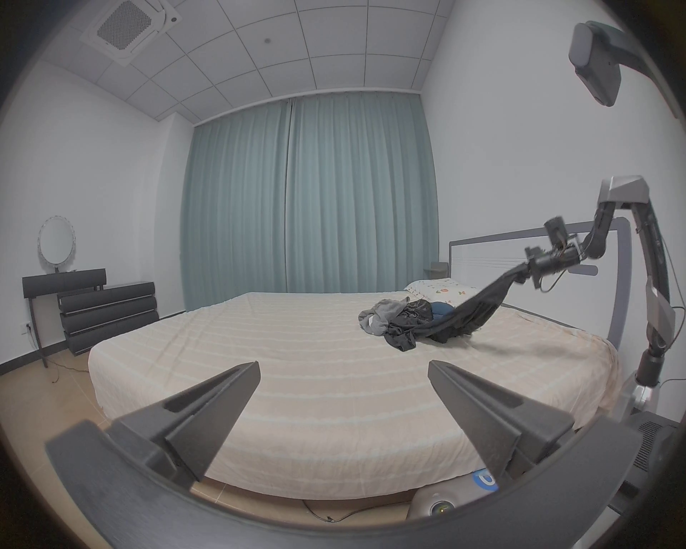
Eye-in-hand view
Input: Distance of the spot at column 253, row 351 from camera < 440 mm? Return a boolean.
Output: False
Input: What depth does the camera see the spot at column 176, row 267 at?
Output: 200.8 cm.
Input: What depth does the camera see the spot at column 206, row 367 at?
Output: 44.0 cm.
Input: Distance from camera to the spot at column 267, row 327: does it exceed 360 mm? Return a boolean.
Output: True
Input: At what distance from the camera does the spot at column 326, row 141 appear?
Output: 186.3 cm.
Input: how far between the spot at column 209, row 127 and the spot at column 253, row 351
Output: 323.6 cm.
